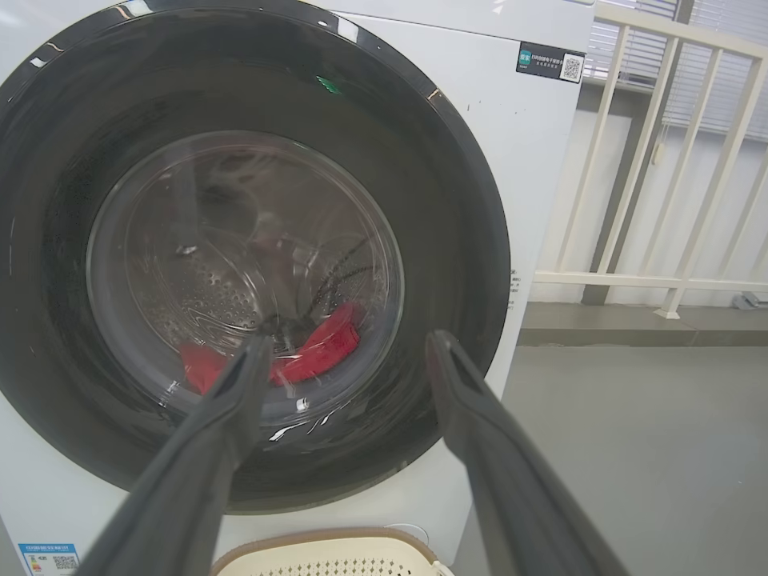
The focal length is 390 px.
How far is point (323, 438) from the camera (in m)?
0.411
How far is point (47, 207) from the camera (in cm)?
30.4
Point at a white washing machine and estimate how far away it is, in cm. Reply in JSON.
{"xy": [540, 159], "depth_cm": 36.4}
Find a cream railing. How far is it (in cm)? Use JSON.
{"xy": [726, 159], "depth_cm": 118.8}
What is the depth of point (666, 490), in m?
0.746
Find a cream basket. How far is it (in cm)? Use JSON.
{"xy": [324, 552], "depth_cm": 48.0}
